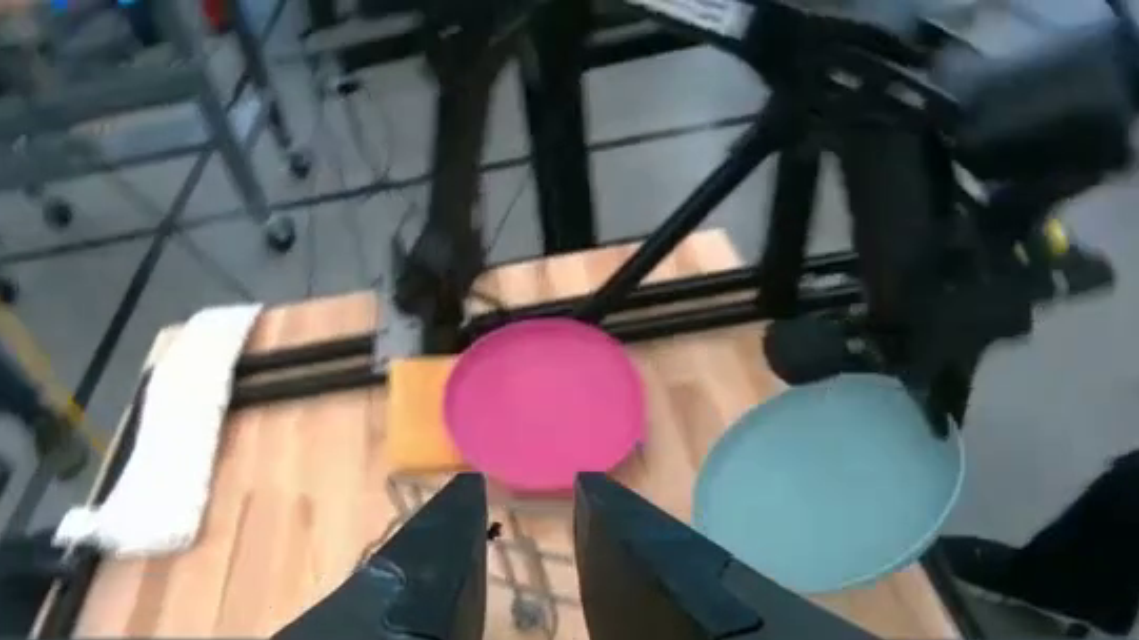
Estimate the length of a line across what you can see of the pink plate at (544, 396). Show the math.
True size ~ 19.6 cm
Edge pixels: (457, 445), (631, 363)
Size in pixels = sqrt((631 - 457)**2 + (445 - 363)**2) = 192 px
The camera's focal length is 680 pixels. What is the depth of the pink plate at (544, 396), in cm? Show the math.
Depth = focal length * true size / size in pixels = 680 * 19.6 / 192 = 69.4 cm
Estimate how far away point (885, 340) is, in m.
0.415
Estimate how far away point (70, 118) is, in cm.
236.1
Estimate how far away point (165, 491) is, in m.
0.698
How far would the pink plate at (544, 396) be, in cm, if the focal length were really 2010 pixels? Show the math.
Depth = focal length * true size / size in pixels = 2010 * 19.6 / 192 = 205.2 cm
